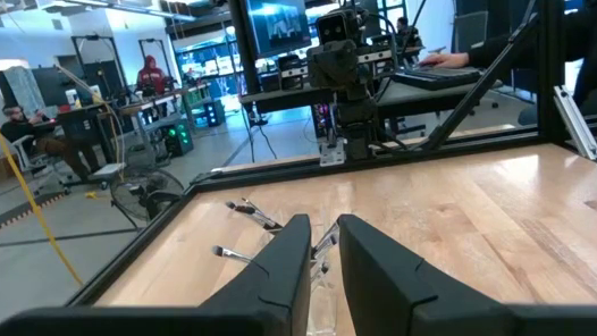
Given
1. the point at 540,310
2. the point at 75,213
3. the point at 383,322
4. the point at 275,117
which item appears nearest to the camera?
the point at 540,310

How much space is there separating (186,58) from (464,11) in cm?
361.8

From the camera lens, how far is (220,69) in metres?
5.167

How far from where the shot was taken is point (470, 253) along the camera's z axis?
43.1 cm

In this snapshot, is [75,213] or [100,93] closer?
[75,213]

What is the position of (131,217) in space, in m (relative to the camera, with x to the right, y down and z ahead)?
(-1.233, 0.363, 2.656)

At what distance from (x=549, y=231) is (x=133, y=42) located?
567.7 centimetres

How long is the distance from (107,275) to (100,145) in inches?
170.69

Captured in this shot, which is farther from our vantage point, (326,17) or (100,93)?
(100,93)

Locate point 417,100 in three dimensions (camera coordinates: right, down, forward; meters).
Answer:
(0.345, -0.197, 1.081)

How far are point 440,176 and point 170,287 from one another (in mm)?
480

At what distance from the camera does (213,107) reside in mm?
5308

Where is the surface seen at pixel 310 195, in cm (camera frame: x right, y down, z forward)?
(2.1, 5.2, 68.9)

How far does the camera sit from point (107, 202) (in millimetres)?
3569

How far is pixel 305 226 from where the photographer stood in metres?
0.095

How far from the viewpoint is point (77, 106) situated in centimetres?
397.2

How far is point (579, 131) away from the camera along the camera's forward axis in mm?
635

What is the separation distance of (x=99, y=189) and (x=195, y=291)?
4121 mm

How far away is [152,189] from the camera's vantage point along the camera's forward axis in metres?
2.644

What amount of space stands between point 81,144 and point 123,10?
7.095 feet

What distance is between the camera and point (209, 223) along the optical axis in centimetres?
65.9

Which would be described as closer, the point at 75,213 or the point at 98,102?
the point at 75,213

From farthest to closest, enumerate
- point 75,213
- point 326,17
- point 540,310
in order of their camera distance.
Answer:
point 75,213 → point 326,17 → point 540,310
